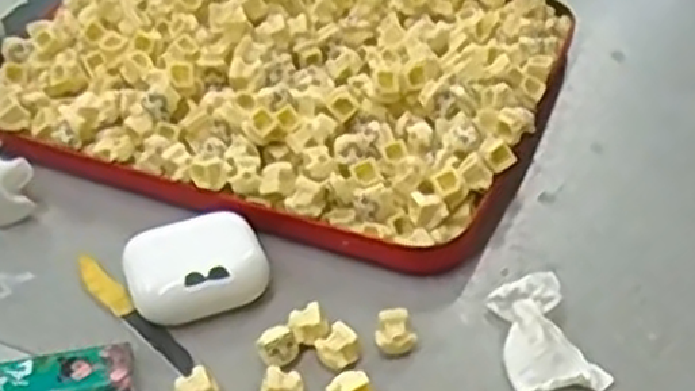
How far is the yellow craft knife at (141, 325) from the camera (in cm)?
38.9
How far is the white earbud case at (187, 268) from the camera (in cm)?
39.3
